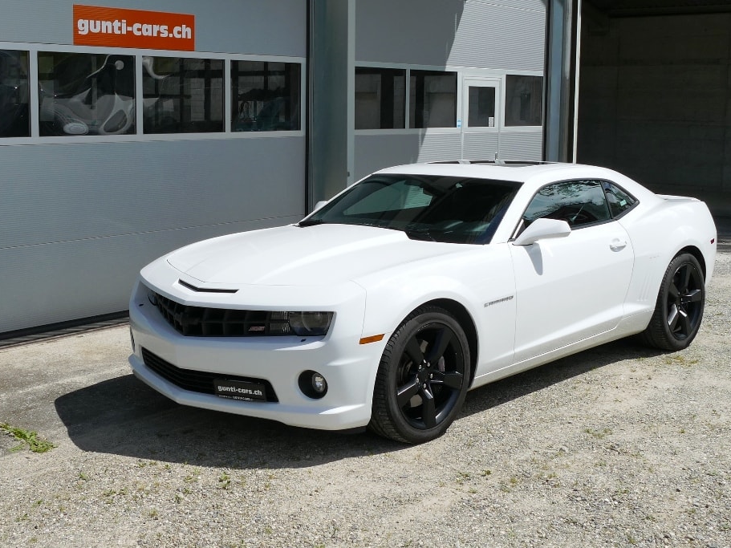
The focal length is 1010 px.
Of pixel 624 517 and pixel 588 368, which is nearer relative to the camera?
pixel 624 517

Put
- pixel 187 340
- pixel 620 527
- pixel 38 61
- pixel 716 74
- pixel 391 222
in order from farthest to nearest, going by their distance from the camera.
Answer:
pixel 716 74, pixel 38 61, pixel 391 222, pixel 187 340, pixel 620 527

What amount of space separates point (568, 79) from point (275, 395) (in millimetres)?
10502

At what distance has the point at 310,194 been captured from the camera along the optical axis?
1057 cm

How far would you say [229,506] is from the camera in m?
4.51

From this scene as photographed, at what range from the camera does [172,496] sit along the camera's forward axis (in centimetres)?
462

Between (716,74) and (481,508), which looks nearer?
(481,508)

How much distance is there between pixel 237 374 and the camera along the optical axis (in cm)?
507

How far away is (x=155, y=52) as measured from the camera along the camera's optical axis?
8.86m

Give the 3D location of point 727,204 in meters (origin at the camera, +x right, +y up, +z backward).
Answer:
(6.62, 1.28, -18.54)

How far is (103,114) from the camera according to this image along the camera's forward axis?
850 cm

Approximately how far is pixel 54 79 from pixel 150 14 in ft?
3.90

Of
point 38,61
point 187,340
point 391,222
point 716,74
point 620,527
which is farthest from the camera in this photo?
point 716,74

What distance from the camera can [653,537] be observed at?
4.19m

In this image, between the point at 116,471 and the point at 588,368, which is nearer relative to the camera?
the point at 116,471

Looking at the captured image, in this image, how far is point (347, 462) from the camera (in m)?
5.08

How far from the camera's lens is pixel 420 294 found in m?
5.21

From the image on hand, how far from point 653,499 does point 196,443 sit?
91.3 inches

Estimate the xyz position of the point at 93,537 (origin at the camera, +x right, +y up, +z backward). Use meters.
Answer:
(-1.12, -1.09, -4.19)

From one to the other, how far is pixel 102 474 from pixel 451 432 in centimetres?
186

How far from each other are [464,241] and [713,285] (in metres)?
5.19

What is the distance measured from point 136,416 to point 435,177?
243 cm

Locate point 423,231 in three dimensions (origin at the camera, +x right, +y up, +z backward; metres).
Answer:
(0.35, 0.26, -6.15)
